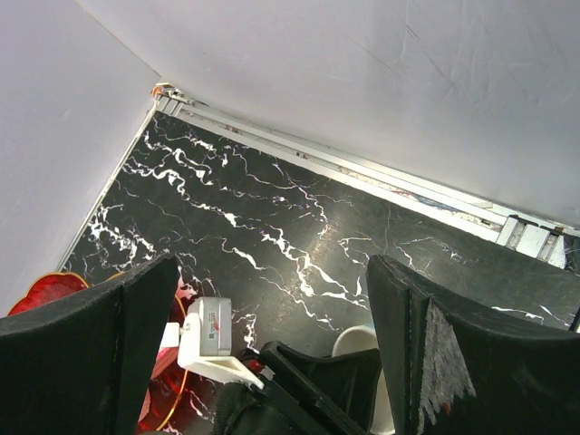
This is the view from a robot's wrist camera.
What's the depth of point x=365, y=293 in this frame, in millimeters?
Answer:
405 mm
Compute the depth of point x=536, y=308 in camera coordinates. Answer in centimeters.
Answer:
33.1 cm
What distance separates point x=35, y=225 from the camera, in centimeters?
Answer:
63.3 cm
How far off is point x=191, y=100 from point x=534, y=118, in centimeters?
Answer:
57.7 cm
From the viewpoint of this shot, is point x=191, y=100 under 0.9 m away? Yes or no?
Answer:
yes
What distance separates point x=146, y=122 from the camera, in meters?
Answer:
0.689 m
